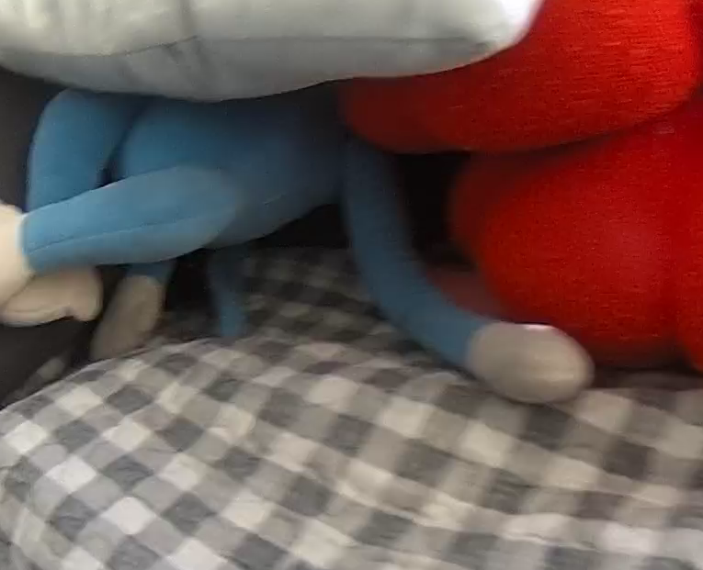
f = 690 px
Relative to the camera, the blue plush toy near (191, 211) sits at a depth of 31.4 cm.
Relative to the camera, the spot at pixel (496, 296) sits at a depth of 32.2 cm.
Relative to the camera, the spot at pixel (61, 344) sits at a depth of 37.3 cm.
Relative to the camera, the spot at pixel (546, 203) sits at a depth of 29.9 cm.
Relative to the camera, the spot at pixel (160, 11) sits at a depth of 27.6 cm.
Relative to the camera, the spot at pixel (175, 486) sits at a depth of 26.2 cm.
